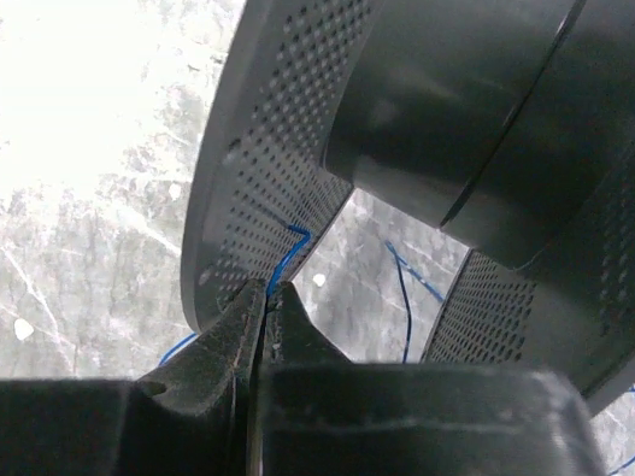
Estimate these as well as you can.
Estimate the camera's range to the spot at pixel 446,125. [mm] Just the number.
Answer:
120
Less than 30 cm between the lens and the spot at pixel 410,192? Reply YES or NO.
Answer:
YES.
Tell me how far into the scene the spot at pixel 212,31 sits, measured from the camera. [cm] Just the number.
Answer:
29.7
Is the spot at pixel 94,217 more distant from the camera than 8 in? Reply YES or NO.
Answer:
YES.
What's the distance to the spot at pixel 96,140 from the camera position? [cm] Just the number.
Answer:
28.0
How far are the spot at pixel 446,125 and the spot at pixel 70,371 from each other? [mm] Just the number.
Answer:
238
